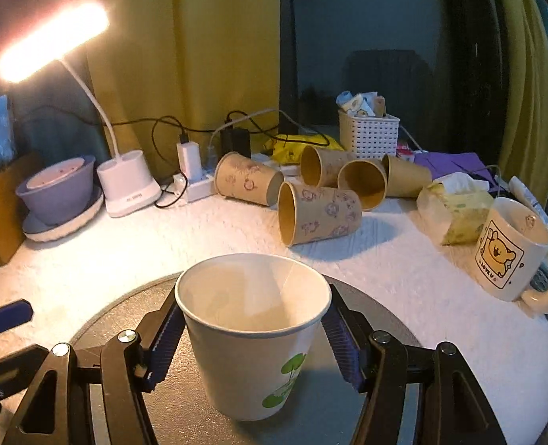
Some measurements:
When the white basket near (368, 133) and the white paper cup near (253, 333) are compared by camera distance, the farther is the white basket.
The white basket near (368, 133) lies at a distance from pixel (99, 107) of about 17.8 inches.
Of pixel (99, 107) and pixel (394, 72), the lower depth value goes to pixel (99, 107).
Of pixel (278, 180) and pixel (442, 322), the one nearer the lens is pixel (442, 322).
